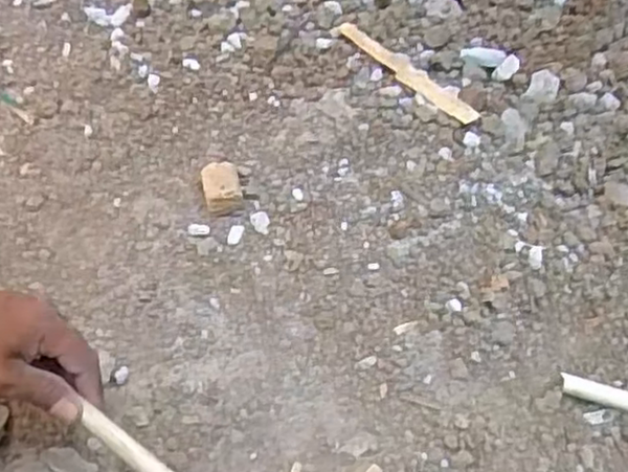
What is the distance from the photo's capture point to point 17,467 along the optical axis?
1.924ft

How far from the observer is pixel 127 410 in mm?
606

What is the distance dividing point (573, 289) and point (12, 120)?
2.042 feet

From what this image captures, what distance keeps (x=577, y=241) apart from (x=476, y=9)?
330 mm

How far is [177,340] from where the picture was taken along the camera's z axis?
0.653 m

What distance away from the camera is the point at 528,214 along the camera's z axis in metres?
0.722

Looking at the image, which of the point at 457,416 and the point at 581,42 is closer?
the point at 457,416

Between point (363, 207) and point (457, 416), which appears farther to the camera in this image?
point (363, 207)

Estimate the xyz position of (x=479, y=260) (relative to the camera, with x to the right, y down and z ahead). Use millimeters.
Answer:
(155, 23, 695)

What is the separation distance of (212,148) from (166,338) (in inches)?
9.33

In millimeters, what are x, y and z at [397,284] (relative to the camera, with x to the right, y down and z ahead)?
(76, 44, 680)

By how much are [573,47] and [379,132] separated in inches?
10.13

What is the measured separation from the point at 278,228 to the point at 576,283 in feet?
0.923

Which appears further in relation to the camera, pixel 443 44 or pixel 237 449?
pixel 443 44

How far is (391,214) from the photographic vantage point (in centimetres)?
72.8

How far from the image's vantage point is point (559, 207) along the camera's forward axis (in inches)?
28.75

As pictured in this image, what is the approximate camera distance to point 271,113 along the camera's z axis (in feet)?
2.696

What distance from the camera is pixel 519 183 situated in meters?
0.747

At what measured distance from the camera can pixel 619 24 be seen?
0.872 meters

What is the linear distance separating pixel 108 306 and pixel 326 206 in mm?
229

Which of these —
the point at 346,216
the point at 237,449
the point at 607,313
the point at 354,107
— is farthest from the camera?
the point at 354,107

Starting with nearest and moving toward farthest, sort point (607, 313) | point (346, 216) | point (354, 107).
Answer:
1. point (607, 313)
2. point (346, 216)
3. point (354, 107)

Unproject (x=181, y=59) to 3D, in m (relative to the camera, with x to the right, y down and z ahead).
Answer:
(-0.155, -0.207, 0.884)
